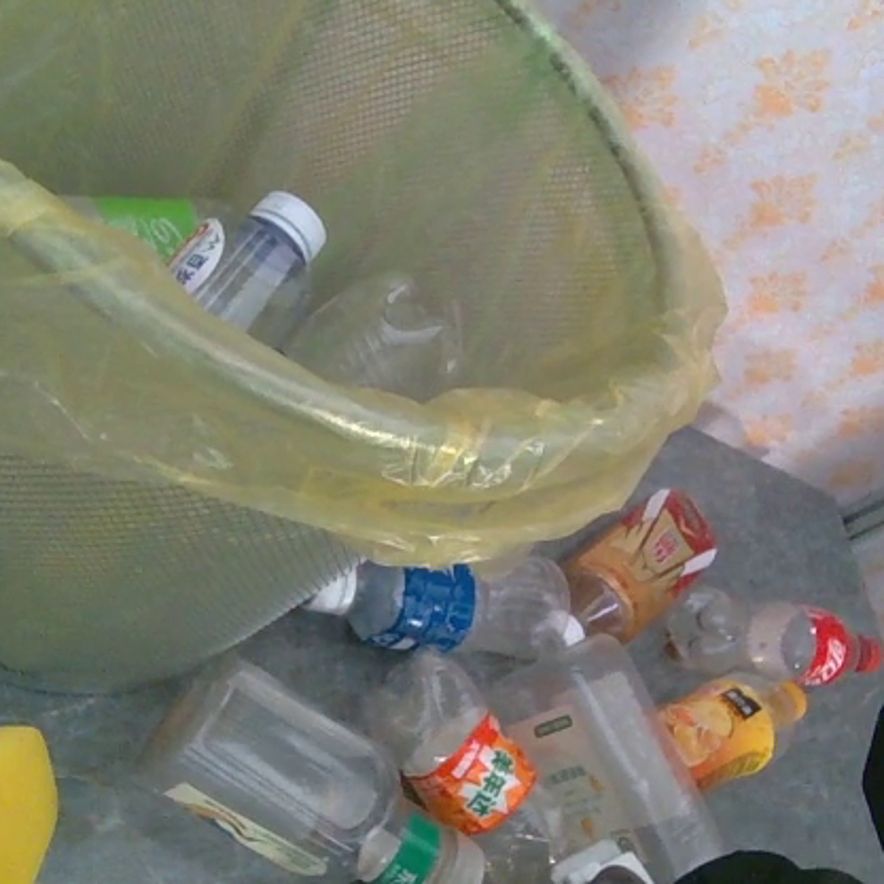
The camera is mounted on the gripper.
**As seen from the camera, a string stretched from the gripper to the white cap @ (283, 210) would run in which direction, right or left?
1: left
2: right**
1: left

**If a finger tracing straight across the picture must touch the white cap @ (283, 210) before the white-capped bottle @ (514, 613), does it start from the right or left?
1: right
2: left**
2: left

